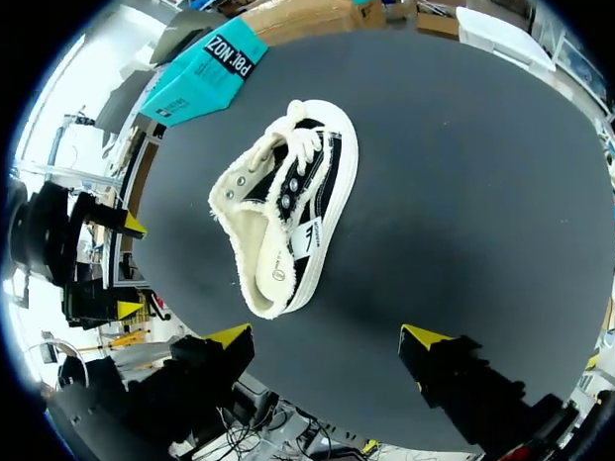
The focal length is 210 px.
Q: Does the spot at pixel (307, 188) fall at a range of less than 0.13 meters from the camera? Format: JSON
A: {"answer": false}
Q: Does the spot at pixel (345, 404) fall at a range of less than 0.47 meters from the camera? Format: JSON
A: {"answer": true}
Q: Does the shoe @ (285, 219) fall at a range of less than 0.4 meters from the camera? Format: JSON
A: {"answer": true}
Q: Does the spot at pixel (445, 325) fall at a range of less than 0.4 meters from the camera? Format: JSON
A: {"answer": true}
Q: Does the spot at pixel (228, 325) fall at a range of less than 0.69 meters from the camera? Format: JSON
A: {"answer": true}
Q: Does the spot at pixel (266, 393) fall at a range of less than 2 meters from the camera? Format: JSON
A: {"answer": true}
